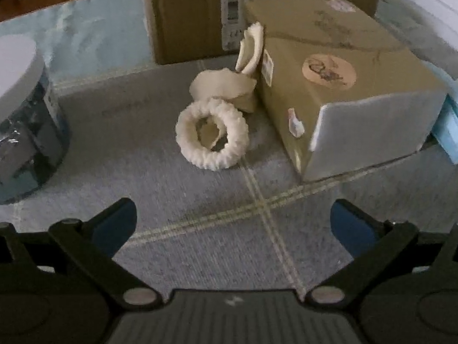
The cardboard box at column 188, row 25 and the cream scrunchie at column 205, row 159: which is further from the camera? the cardboard box
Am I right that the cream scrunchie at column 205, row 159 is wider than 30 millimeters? yes
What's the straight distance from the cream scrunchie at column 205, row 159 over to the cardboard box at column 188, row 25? 12.0 centimeters
